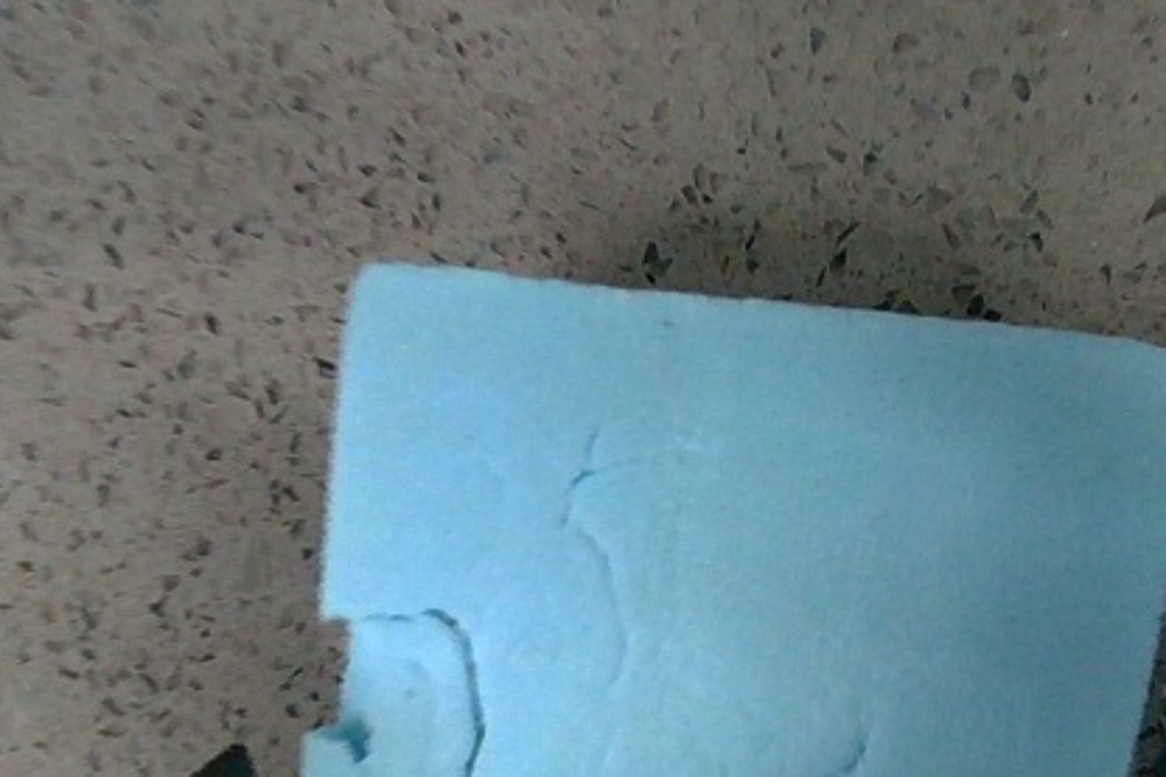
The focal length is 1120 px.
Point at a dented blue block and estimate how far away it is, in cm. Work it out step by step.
Pixel: (749, 610)
Edges: (346, 682), (1123, 775)
Size in the image = √((1123 - 346)² + (775 - 682)²) = 783 px
Actual size ≈ 5.6 cm
Depth = focal length × actual size / size in the image = 1120 × 5.6 / 783 = 8.0 cm
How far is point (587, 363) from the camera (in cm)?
7.9
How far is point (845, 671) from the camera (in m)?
0.077
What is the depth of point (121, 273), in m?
0.145
